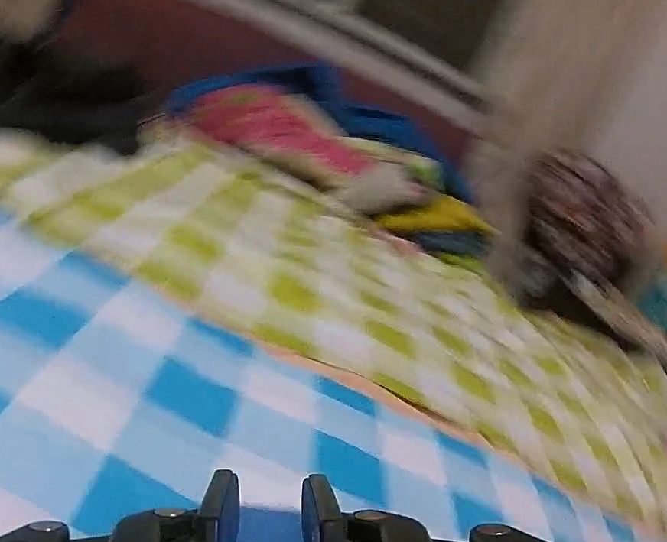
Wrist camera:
1. Tell me if the spot at x=375, y=154 is farther away than the spot at x=657, y=148.
No.
2. 4 m — is the spot at x=464, y=76 closer than that to the camera?
Yes.
3. Of the spot at x=316, y=231 and the spot at x=473, y=5, which lies nearer to the camera?
The spot at x=316, y=231.
4. Along the viewing direction, how far away is the spot at x=651, y=51?
2.06 m.
